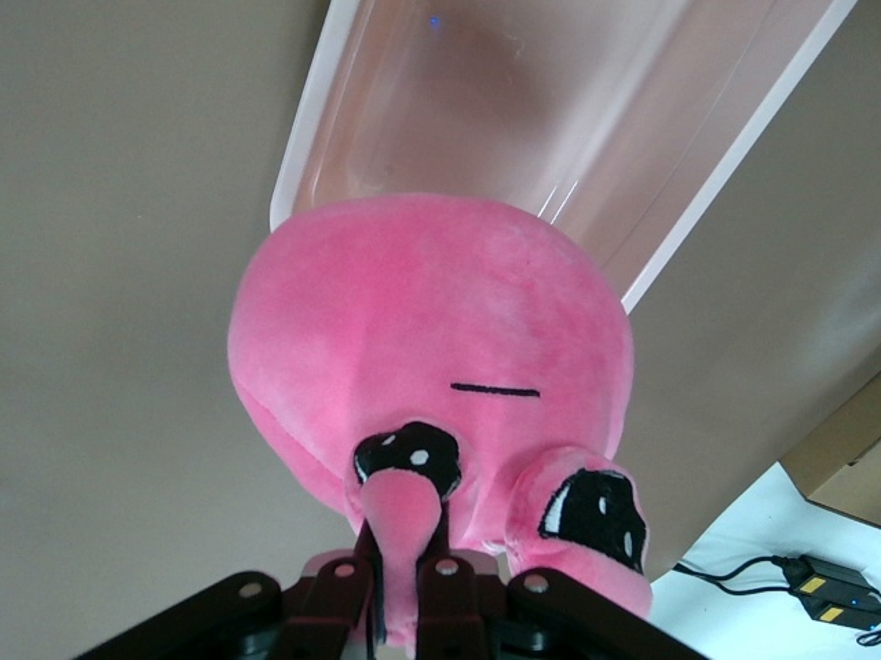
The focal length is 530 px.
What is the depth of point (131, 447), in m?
0.60
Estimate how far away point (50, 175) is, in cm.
43.9
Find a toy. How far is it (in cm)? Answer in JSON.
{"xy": [432, 351], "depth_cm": 18.9}
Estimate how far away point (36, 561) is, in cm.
69.5
